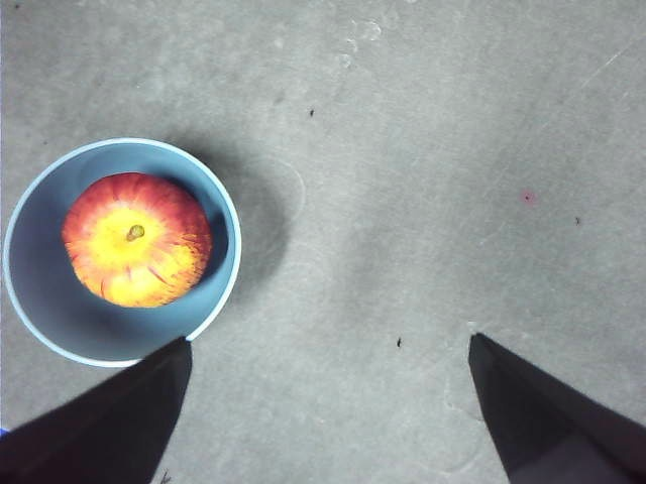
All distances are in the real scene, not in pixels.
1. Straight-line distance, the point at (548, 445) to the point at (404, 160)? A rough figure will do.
10 inches.
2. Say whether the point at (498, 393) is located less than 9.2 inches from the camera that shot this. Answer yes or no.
Yes.
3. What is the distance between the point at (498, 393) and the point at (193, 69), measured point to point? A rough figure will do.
11 inches.
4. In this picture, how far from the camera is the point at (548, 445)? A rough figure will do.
3 inches.
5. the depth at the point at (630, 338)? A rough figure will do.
12 inches.
